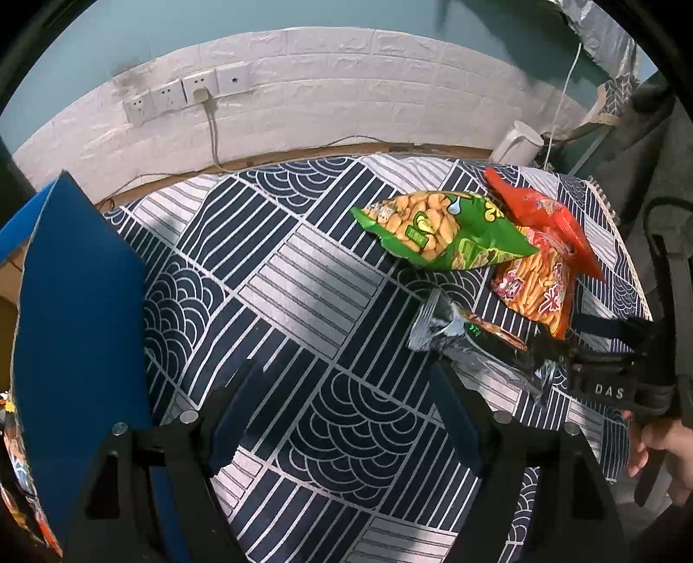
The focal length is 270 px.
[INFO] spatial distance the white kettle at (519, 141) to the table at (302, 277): 837 millimetres
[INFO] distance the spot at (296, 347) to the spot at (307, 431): 51 millimetres
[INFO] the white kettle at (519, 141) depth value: 588 millimetres
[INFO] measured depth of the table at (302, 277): 174 millimetres
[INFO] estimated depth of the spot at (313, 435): 136 millimetres
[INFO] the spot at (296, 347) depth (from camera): 155 millimetres
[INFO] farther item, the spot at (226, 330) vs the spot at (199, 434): The spot at (226, 330)
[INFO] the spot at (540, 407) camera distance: 170 millimetres
